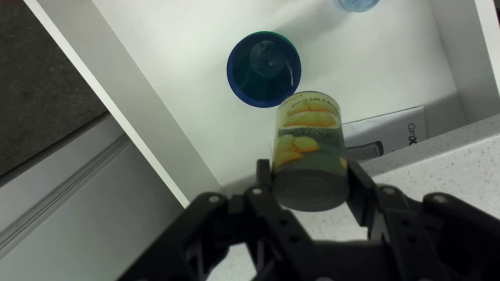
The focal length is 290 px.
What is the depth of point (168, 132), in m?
0.42
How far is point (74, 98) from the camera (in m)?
1.36
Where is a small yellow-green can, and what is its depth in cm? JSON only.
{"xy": [309, 163], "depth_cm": 14.4}
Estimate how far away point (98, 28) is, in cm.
37.3
